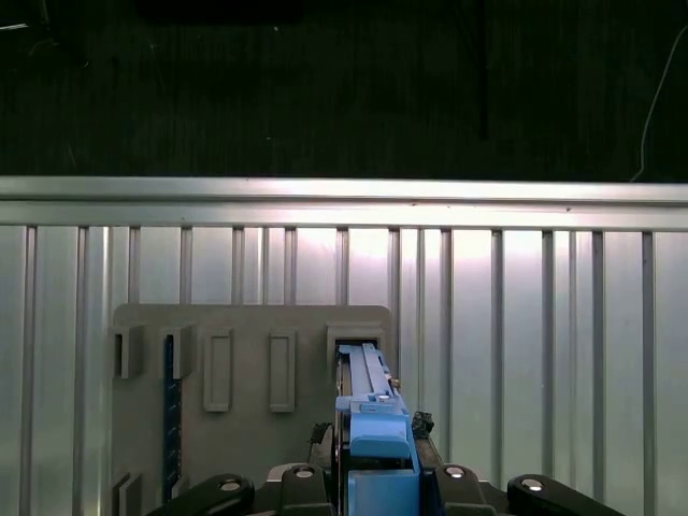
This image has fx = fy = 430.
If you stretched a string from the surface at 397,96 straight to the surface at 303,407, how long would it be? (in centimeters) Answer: 100 cm
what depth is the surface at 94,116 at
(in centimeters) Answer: 112 cm
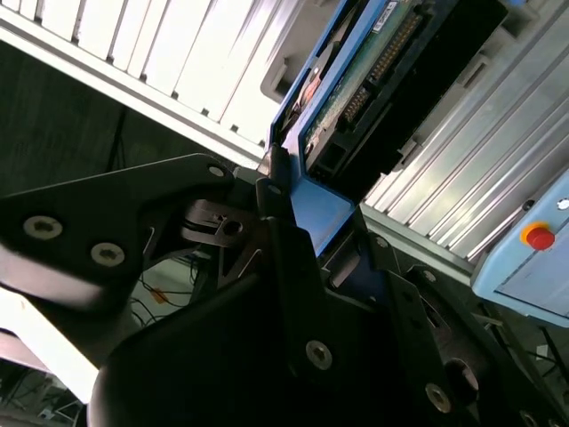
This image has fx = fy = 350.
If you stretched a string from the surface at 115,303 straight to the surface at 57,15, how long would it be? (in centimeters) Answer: 44 cm
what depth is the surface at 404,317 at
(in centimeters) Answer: 9 cm
